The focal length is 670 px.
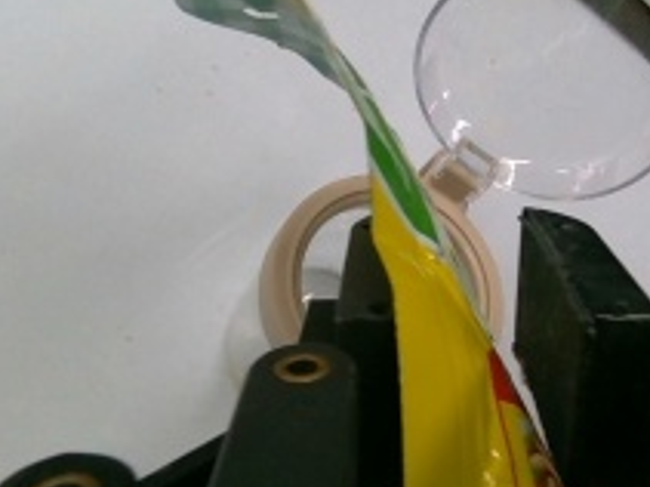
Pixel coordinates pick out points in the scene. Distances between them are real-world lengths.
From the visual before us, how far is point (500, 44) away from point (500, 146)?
0.032 meters

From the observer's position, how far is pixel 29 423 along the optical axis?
10.01 inches

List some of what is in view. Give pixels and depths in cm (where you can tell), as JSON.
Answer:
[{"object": "tape roll", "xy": [284, 248], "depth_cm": 20.6}, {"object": "clear lid", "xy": [556, 72]}, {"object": "yellow bag", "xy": [472, 473], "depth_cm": 7.0}]

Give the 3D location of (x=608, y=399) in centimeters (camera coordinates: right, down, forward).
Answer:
(3.4, 1.9, 7.6)

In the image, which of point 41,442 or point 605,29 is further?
point 41,442

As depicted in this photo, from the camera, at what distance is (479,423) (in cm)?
7.4

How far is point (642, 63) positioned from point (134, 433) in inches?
8.60

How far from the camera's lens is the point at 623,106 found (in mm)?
188

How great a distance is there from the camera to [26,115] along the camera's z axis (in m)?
0.296

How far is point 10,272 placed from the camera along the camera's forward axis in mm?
272

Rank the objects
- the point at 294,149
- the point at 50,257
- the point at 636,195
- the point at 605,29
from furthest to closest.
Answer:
1. the point at 636,195
2. the point at 294,149
3. the point at 50,257
4. the point at 605,29

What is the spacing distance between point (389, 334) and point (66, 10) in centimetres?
29.1

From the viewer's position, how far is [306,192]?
0.320 m

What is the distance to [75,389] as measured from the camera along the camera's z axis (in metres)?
0.262

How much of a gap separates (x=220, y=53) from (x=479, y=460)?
0.295m

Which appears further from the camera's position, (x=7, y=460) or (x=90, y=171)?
(x=90, y=171)

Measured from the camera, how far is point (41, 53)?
0.308 meters

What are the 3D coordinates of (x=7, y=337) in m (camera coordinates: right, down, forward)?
(-0.117, 0.035, 0.263)
